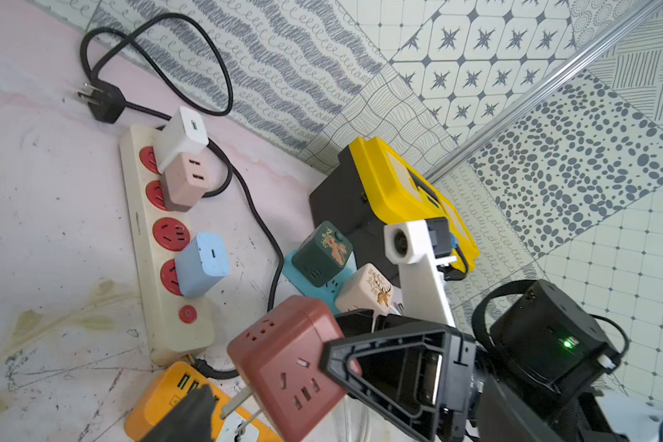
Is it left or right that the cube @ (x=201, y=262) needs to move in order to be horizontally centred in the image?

right

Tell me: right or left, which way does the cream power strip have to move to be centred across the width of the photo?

right

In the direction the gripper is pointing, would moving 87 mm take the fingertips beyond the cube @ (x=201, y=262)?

no

